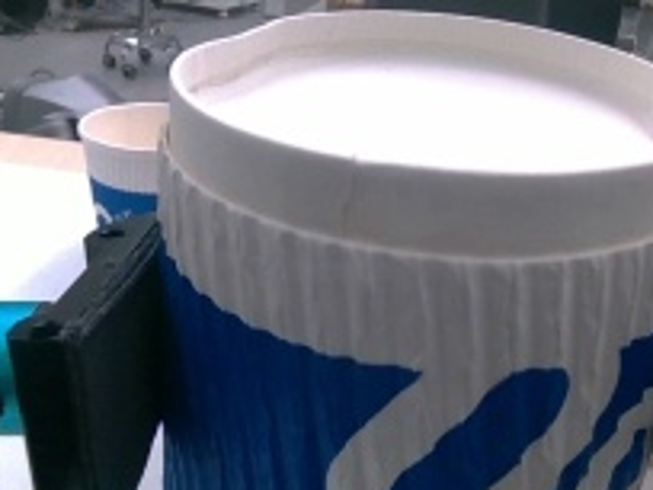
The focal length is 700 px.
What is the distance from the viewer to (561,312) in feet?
0.207

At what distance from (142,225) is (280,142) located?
39 mm

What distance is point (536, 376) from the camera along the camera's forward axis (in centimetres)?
6.5

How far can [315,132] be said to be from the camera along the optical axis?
7.1 cm

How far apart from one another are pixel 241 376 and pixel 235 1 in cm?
485.7

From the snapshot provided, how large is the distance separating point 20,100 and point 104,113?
1.734m

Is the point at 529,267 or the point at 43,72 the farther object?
the point at 43,72

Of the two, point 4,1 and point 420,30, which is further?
point 4,1

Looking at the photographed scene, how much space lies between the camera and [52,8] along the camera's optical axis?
3616 millimetres

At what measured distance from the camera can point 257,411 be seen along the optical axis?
0.232 feet

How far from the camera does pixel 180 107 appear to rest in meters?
0.072

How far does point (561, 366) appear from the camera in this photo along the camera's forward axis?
0.065 meters

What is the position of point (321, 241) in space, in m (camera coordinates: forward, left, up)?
(0.061, 0.000, 0.000)

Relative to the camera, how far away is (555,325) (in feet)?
0.208

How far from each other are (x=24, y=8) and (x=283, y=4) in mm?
1611

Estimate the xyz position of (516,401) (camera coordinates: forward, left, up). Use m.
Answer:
(0.065, -0.018, -0.015)

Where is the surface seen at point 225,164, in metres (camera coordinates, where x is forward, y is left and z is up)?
(0.065, 0.009, 0.008)

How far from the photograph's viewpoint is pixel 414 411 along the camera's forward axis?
6.5cm

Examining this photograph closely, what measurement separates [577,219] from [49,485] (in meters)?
0.060

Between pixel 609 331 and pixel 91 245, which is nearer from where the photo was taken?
pixel 609 331

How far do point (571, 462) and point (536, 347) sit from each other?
0.015 metres

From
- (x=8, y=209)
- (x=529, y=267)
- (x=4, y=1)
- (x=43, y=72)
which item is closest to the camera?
(x=529, y=267)

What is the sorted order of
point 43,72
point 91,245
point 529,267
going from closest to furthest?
point 529,267 → point 91,245 → point 43,72
